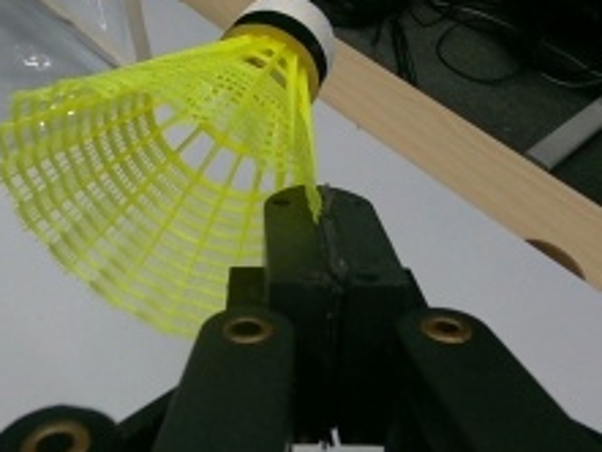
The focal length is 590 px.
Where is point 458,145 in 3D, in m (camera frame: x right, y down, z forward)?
(0.115, -0.059, 0.440)

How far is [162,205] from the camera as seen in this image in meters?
0.166

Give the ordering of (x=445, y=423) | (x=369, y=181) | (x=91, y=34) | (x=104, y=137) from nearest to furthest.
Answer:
(x=445, y=423), (x=104, y=137), (x=369, y=181), (x=91, y=34)

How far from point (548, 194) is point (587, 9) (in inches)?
66.40

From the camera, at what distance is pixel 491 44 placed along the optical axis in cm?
173.7

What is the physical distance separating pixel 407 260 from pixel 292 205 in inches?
8.95

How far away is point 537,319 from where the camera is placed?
319 mm

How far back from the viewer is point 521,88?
161.4 cm

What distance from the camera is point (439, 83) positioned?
1576 mm

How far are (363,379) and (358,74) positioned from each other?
1.392 feet

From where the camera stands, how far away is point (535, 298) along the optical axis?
0.327 metres

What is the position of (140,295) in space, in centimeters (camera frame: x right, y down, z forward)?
(-4.4, 1.9, 15.9)

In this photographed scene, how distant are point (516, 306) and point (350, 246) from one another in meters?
0.256

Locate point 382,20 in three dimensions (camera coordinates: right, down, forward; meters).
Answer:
(0.238, -0.605, 1.730)

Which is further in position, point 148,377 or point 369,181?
point 369,181

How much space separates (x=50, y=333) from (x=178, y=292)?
14.3 centimetres

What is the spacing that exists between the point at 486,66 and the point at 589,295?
4.762ft

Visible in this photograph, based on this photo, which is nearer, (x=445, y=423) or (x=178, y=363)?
(x=445, y=423)

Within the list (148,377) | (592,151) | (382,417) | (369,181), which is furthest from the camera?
(592,151)

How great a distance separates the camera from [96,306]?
0.938ft

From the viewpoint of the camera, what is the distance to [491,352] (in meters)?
0.071

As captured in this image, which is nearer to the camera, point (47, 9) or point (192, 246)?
point (192, 246)

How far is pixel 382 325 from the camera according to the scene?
82 millimetres
